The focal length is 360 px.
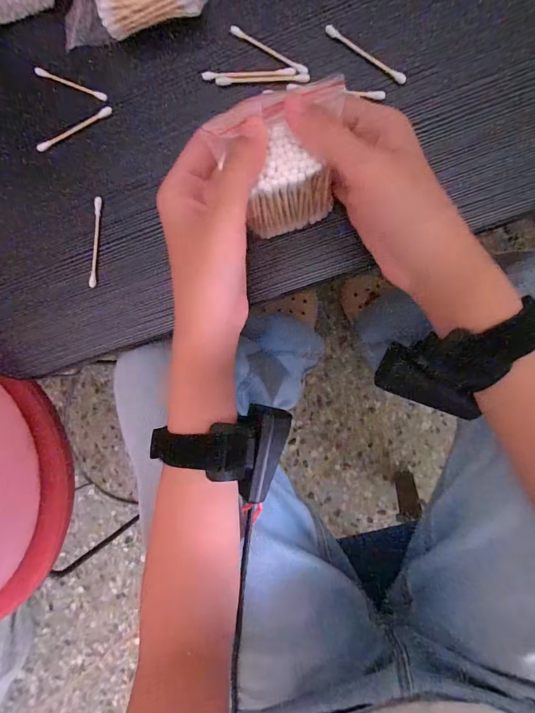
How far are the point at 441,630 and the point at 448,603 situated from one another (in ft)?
0.08

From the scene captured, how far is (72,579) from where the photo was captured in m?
0.82

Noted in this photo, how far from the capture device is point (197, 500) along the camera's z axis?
24.1 centimetres

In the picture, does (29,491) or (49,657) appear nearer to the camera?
(29,491)

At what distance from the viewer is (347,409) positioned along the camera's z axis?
732mm

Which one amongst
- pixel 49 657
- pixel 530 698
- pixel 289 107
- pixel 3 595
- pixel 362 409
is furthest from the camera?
pixel 49 657

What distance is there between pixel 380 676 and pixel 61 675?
0.86 m

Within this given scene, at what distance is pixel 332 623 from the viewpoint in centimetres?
31.7

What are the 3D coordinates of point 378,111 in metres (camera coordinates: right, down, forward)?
(0.056, -0.124, 0.184)

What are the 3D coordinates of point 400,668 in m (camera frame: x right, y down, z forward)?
(0.104, 0.246, 0.287)

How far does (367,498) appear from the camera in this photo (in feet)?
2.34

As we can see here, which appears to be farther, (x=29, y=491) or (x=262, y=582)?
(x=29, y=491)

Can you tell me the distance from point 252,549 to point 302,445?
46.1cm

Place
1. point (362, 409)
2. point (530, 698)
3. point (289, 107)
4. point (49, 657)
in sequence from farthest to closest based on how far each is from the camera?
point (49, 657), point (362, 409), point (530, 698), point (289, 107)

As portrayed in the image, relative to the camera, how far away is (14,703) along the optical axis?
811mm

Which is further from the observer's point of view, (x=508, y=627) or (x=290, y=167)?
(x=508, y=627)

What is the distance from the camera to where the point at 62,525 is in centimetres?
37.2

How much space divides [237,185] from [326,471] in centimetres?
64.4

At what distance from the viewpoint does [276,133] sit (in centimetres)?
19.8

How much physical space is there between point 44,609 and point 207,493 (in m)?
0.87

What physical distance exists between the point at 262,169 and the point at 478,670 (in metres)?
0.40

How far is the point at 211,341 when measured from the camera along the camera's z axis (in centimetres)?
21.5

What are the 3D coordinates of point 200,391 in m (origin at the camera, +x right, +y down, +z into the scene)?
(-0.041, 0.021, 0.224)
